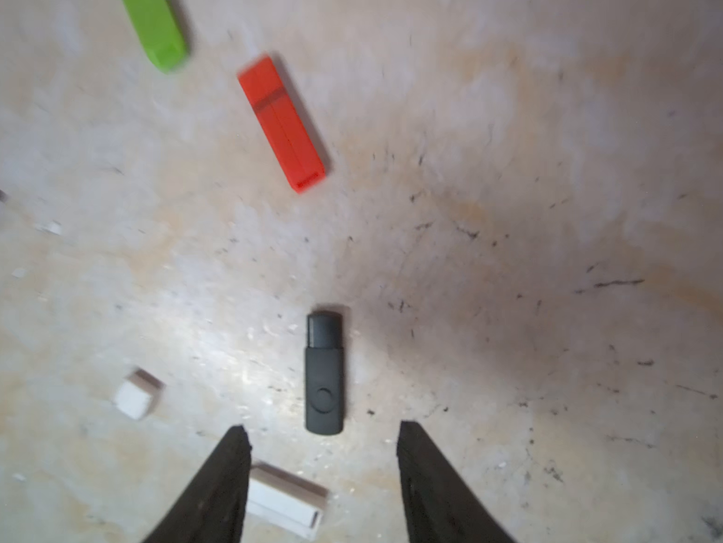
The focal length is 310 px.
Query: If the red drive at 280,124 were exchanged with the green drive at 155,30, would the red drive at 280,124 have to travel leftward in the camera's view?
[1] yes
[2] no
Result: 1
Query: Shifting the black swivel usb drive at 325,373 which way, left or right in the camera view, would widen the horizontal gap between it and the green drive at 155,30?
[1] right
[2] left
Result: 1
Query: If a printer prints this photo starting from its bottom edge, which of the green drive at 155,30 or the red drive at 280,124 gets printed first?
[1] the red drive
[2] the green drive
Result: 1
